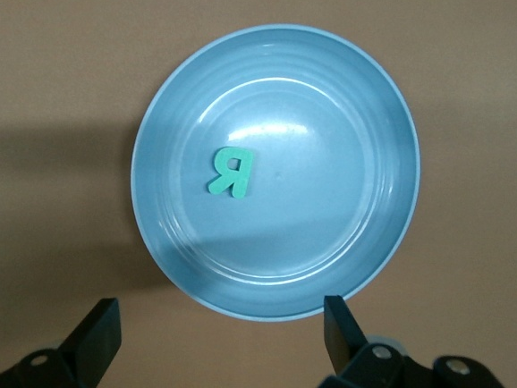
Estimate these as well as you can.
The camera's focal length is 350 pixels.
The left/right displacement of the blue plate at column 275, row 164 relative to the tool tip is 33 millimetres to the right.
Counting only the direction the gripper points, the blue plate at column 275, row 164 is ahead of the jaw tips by 88 millimetres.
